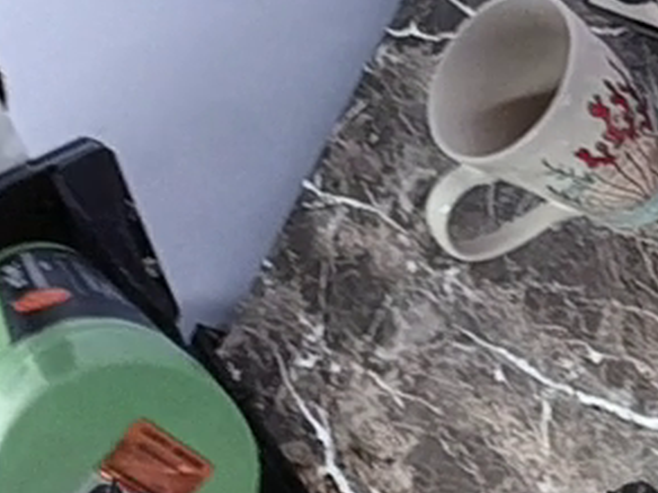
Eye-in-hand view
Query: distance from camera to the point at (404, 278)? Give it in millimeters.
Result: 575 mm
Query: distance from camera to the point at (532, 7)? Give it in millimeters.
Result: 358 mm
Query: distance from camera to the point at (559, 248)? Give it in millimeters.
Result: 470 mm
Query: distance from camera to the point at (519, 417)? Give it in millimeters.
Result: 457 mm
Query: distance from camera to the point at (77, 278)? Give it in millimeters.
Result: 174 mm
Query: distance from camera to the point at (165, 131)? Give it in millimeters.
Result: 686 mm
